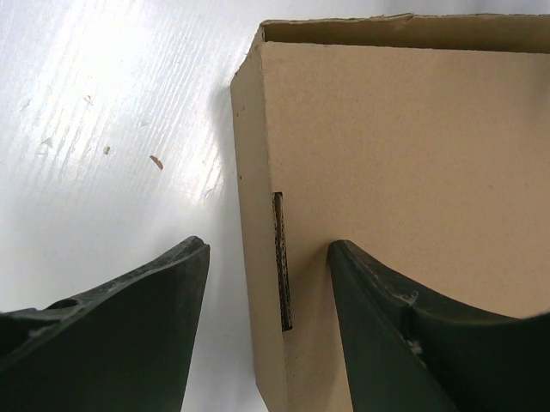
Relative to the end effector, the box @ (x=394, y=132) falls on the right.
For the fingertips to be even with the box @ (x=394, y=132), the arm must advance 39 mm.
